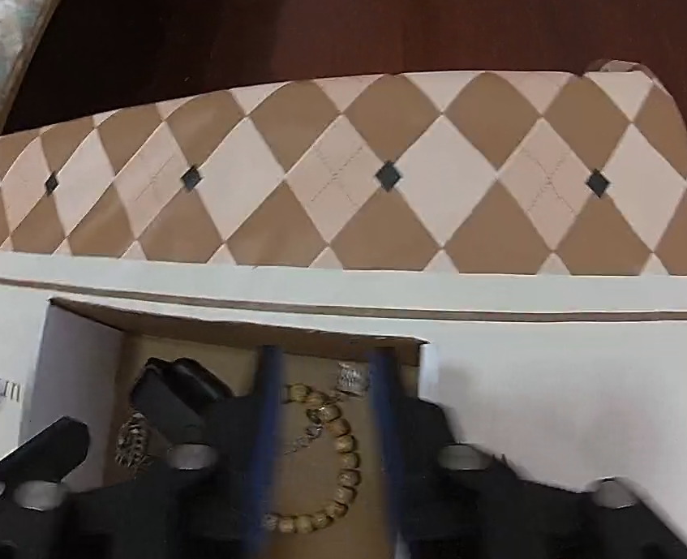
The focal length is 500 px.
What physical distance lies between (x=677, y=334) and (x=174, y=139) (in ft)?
1.06

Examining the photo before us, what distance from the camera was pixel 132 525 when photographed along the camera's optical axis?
6.4 cm

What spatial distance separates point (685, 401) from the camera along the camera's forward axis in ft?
0.71

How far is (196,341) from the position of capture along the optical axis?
0.26 m

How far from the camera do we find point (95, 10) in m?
1.01

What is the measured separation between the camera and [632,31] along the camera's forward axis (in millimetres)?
766

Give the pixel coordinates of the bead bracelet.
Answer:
(347, 462)

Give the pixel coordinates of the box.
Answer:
[241,333]

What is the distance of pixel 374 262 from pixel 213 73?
0.77 metres

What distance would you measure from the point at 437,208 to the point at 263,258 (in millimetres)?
99

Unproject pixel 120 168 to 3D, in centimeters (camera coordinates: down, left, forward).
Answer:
(-7.2, 14.9, 30.5)

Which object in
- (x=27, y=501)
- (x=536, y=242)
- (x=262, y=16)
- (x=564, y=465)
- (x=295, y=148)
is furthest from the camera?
(x=262, y=16)

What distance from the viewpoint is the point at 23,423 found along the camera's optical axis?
194 mm

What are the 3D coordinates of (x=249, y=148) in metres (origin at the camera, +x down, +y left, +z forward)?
(-0.079, 0.057, 0.292)

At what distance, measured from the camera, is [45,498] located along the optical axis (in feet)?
0.21

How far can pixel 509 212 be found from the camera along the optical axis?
0.26 m

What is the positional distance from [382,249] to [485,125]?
0.10 meters

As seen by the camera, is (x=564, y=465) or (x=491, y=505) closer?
(x=491, y=505)

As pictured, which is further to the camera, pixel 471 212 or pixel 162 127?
pixel 162 127
